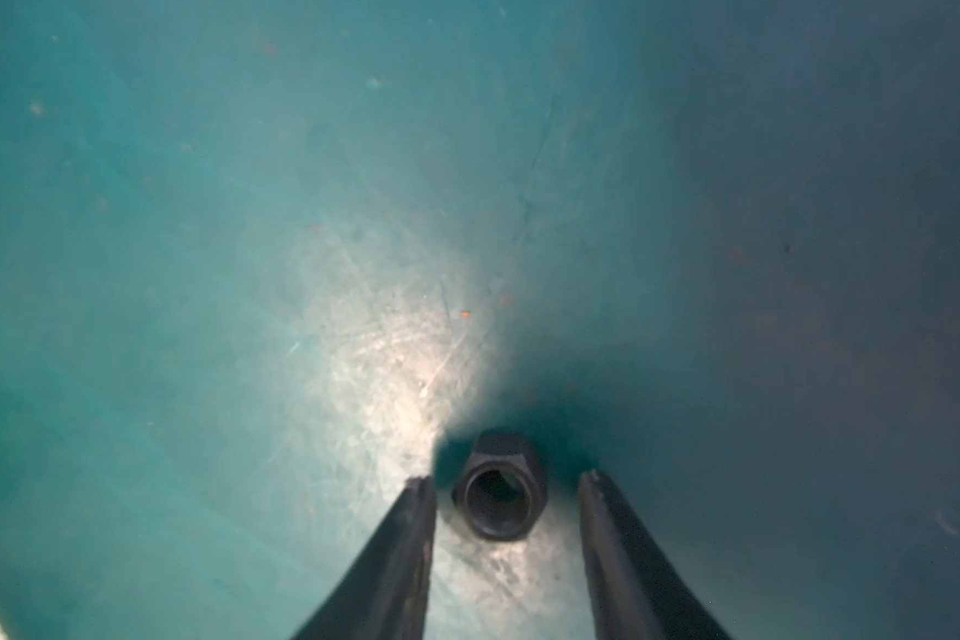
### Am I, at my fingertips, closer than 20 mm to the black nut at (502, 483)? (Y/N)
Y

